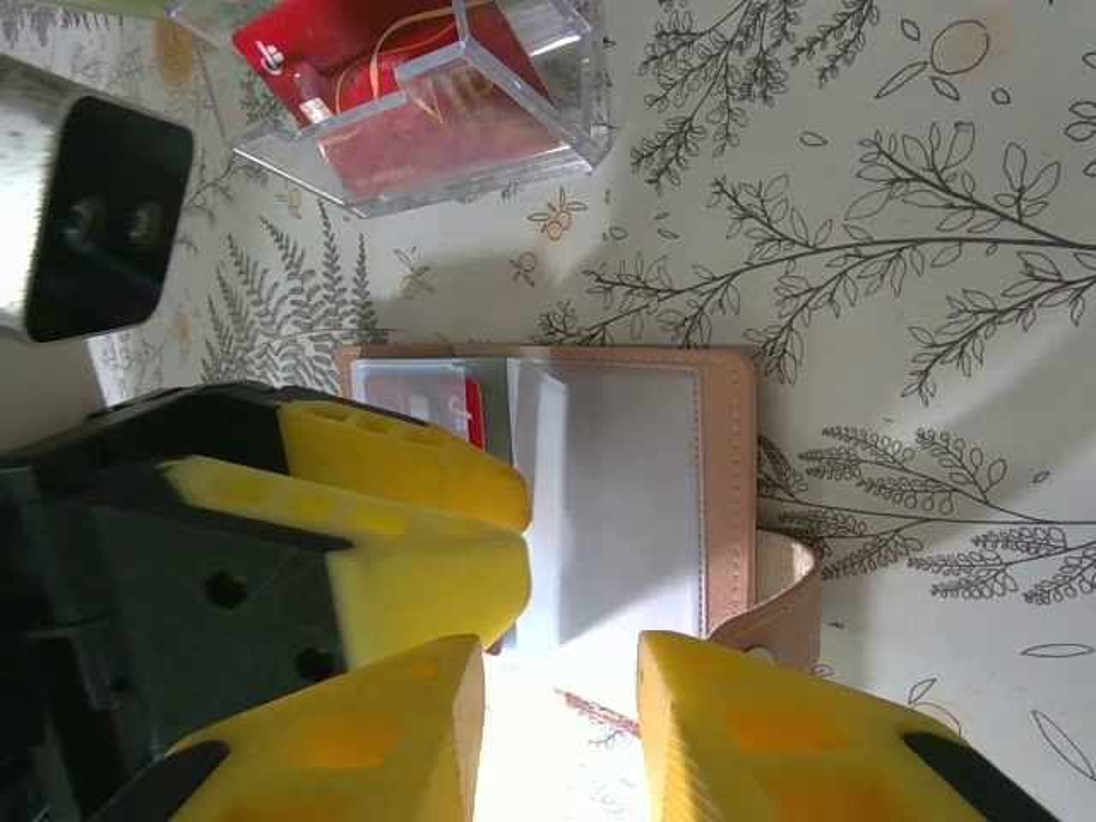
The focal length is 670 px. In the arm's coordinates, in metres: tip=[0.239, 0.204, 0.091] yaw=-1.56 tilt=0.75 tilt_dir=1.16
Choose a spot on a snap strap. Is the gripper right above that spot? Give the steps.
Snap strap: pixel (780, 600)
Spot straight below the gripper: (778, 523)
Error right in the image ≈ 0.013 m
Error up in the image ≈ -0.004 m
Image right, in the arm's axes = (cos(yaw), sin(yaw)) = (cos(-1.56), sin(-1.56)) = (0.011, -1.000)
Image up, in the arm's axes = (-sin(yaw), cos(yaw)) = (1.000, 0.011)
Move = error right × image right + error up × image up = 0.013 × (0.011, -1.000) + (-0.004) × (1.000, 0.011) = (-0.004, -0.013) m
New position = tip + move = (0.239, 0.204) + (-0.004, -0.013) = (0.235, 0.191) m
Distance to move = √((-0.004)² + (-0.013)²) = 0.014 m
Lined up (within 0.02 m)? 0.014 < 0.02, so yes
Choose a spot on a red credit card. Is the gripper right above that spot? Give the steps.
Red credit card: pixel (466, 408)
Spot straight below the gripper: (778, 523)
Error right in the image ≈ -0.088 m
Error up in the image ≈ 0.021 m
Image right, in the arm's axes = (cos(yaw), sin(yaw)) = (cos(-1.56), sin(-1.56)) = (0.011, -1.000)
Image up, in the arm's axes = (-sin(yaw), cos(yaw)) = (1.000, 0.011)
Move = error right × image right + error up × image up = -0.088 × (0.011, -1.000) + 0.021 × (1.000, 0.011) = (0.020, 0.088) m
New position = tip + move = (0.239, 0.204) + (0.020, 0.088) = (0.259, 0.292) m
Distance to move = √(0.020² + 0.088²) = 0.090 m
Lined up (within 0.02 m)? 0.090 ≥ 0.02, so no
